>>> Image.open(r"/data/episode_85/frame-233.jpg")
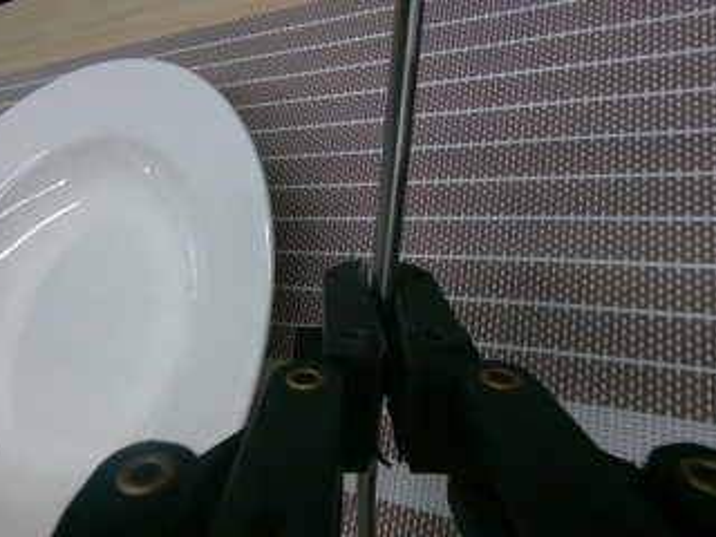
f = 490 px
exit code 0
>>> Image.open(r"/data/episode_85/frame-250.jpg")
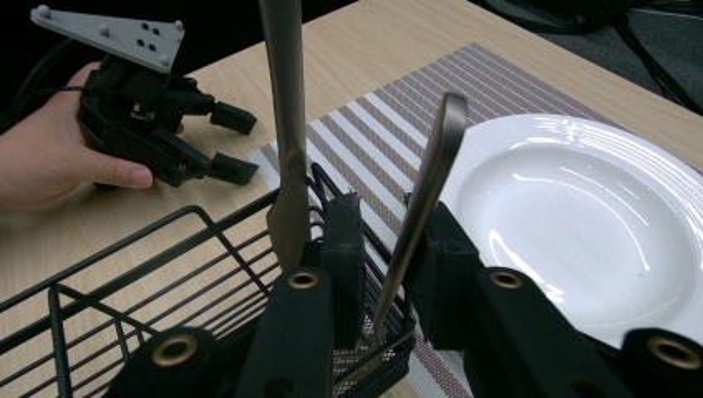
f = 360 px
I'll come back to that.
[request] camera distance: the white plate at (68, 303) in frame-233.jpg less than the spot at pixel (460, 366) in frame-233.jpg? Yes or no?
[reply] No.
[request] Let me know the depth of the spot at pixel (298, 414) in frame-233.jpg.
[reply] Roughly 63 mm.
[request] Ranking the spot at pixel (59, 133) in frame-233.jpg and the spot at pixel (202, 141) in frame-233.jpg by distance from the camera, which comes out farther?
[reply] The spot at pixel (59, 133) in frame-233.jpg is deeper.
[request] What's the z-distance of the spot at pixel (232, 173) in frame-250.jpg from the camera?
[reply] About 305 mm from the camera.
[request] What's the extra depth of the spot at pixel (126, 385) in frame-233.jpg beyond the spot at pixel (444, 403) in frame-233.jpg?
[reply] The spot at pixel (126, 385) in frame-233.jpg sits 93 mm further back.
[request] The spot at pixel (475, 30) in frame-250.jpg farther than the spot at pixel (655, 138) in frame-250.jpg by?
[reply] Around 119 mm deeper.
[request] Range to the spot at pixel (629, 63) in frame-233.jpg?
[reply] I'd say 149 mm.
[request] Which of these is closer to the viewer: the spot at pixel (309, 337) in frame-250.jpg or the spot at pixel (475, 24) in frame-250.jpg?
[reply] Looks like the spot at pixel (309, 337) in frame-250.jpg.
